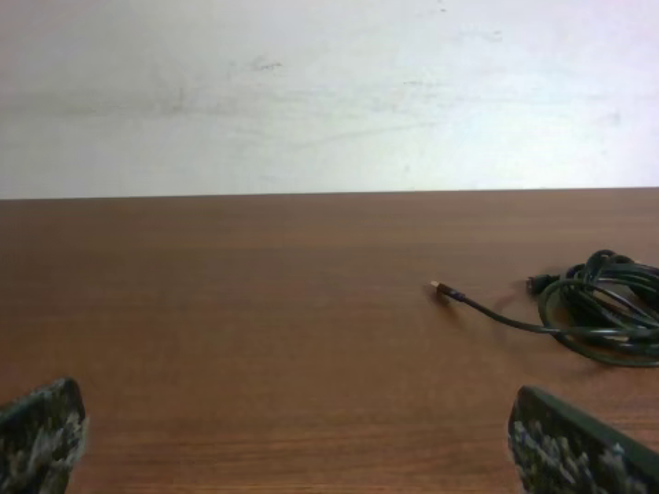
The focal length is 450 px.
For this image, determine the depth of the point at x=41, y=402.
0.08 metres.
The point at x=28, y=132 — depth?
0.56 metres.
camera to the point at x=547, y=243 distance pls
0.50 metres.
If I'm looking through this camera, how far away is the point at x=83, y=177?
0.59 metres.
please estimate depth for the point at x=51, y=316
0.39 metres.
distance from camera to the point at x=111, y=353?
0.35 metres.
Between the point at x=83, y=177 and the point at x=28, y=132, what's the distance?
0.08 metres.
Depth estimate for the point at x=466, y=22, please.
0.52 metres.
